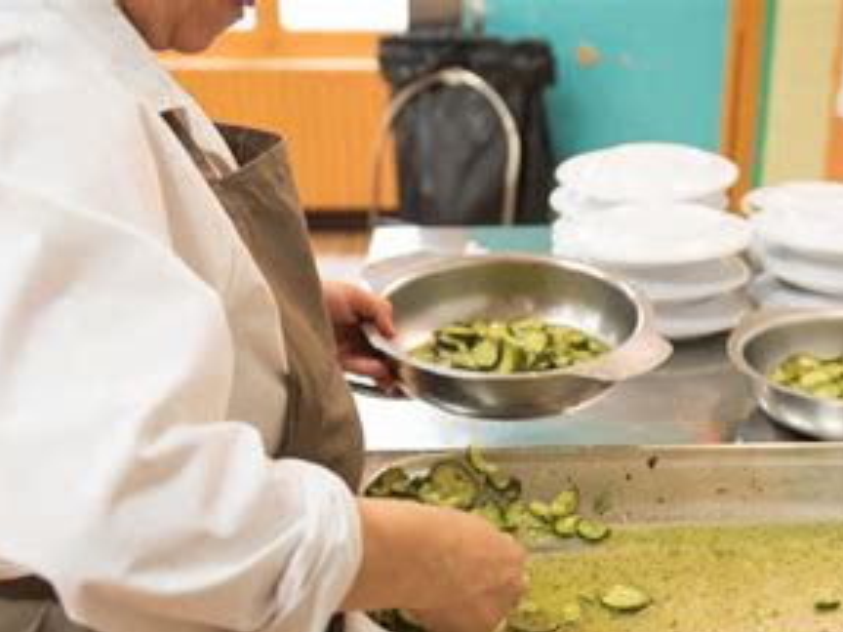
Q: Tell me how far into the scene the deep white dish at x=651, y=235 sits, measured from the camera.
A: about 5.8 ft
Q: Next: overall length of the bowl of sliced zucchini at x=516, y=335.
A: about 0.9 ft
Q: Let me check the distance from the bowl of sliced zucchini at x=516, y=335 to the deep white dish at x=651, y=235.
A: about 0.8 ft
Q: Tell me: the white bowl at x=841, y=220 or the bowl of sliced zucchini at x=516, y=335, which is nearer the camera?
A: the bowl of sliced zucchini
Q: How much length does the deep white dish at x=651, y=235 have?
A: about 0.6 ft
